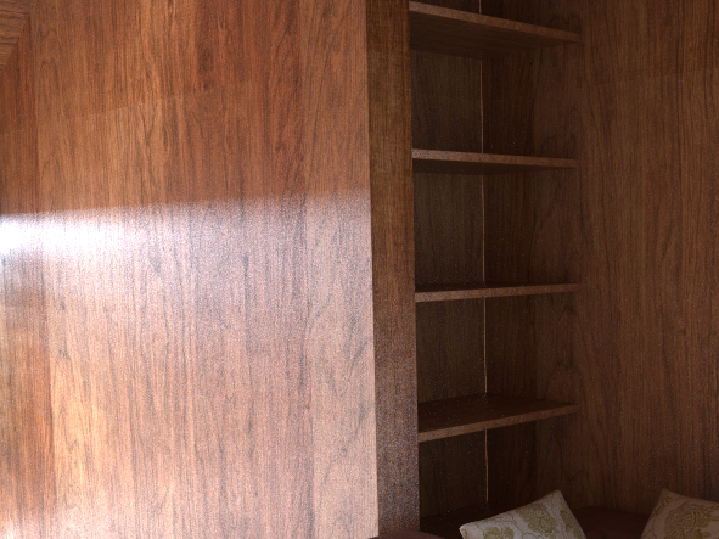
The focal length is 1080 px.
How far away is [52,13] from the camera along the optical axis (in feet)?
13.5

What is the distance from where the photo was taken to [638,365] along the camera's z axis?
3146mm

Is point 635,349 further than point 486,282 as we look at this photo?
No

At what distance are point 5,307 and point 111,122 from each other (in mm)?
1193

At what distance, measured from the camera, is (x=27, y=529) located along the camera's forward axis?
14.9 ft

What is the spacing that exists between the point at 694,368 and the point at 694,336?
0.09 metres

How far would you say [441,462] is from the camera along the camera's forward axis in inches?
138

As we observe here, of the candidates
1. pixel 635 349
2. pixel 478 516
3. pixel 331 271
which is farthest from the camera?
pixel 478 516

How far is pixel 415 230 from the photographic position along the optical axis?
3432mm

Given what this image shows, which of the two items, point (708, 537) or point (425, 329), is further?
point (425, 329)

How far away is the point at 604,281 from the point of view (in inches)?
127

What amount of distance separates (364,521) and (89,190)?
176cm

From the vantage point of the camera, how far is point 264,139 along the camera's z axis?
3.12 meters

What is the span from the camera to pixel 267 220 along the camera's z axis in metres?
3.13

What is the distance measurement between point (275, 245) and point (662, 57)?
1.22 meters

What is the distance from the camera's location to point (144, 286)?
3695 millimetres

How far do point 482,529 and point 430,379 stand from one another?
3.00 ft

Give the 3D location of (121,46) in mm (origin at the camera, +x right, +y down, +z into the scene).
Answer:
(-787, -735, 3741)

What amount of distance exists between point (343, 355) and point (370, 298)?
0.20m

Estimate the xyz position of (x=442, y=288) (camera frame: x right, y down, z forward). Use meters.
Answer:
(0.24, 0.06, 3.08)

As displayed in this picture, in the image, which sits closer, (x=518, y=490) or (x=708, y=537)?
(x=708, y=537)

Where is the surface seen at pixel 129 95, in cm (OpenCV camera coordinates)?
(-76, -57, 371)

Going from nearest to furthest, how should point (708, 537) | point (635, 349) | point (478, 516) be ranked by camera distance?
point (708, 537), point (635, 349), point (478, 516)
